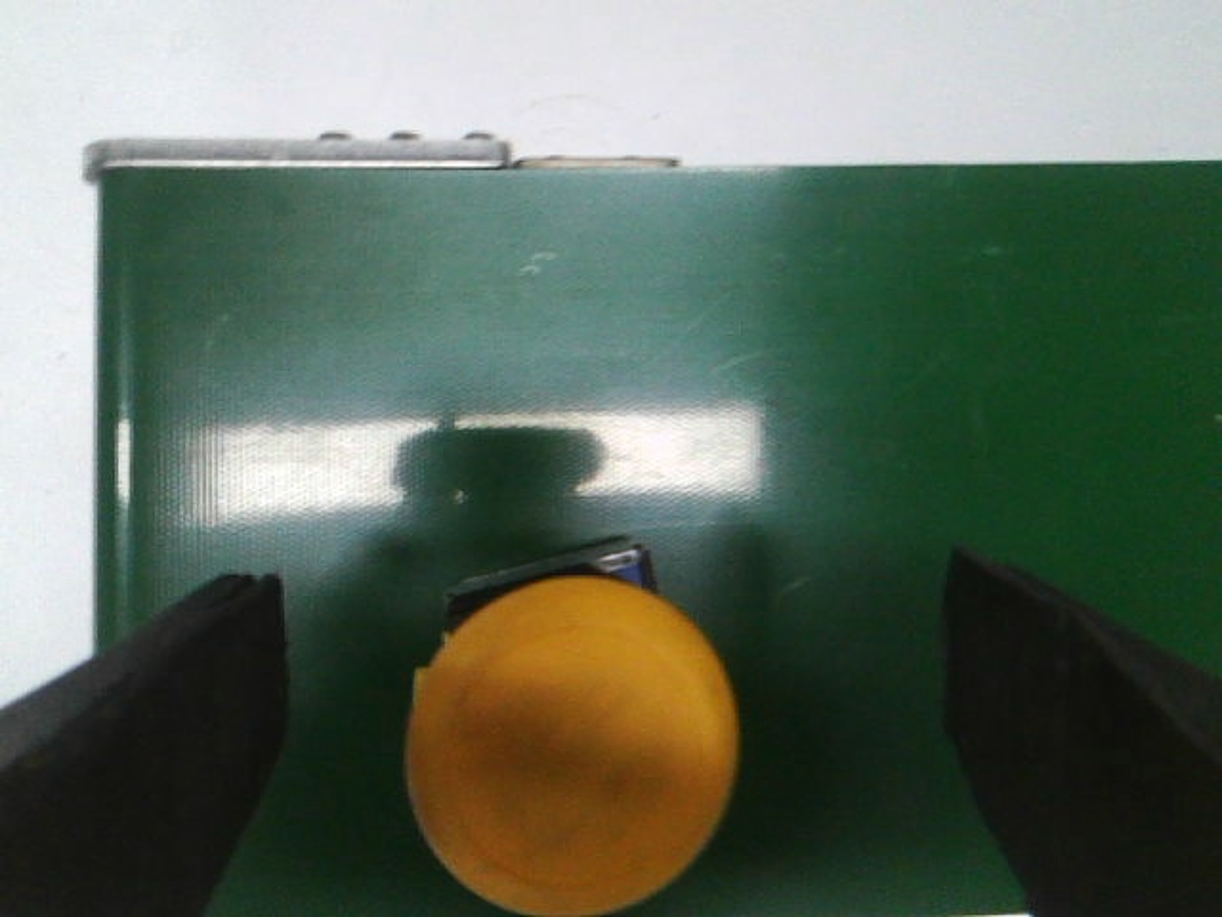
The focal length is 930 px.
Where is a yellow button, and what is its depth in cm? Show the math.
Position in the image: (569, 765)
Opposite edges: (407, 746), (736, 746)
Size in the image = 736 - 407 = 329 px
Actual size ≈ 3.8 cm
Depth = focal length · actual size / size in the image = 930 · 3.8 / 329 = 10.7 cm
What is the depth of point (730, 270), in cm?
18.5
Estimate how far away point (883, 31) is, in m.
0.262
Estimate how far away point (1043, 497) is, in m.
0.188
